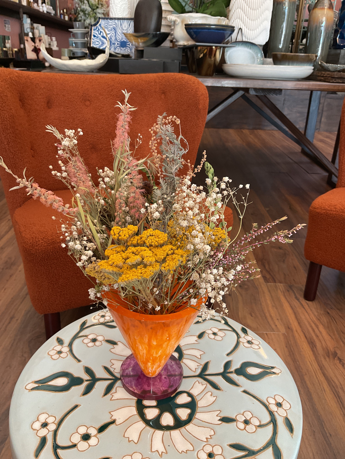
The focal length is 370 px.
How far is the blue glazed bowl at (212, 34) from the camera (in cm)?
185.4
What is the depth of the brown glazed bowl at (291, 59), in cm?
195.2
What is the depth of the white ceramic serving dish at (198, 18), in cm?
211.1
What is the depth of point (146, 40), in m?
1.906
